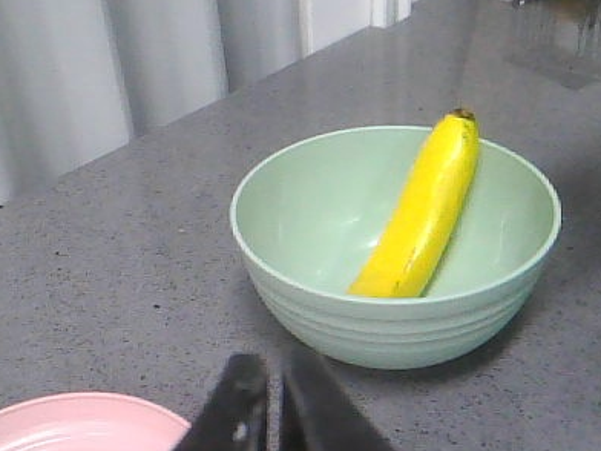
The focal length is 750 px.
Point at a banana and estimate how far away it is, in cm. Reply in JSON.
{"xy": [405, 258], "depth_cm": 47.3}
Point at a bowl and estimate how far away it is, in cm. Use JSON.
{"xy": [313, 207], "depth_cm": 53.6}
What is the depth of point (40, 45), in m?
0.666
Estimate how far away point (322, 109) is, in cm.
78.8
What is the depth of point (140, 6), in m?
0.738
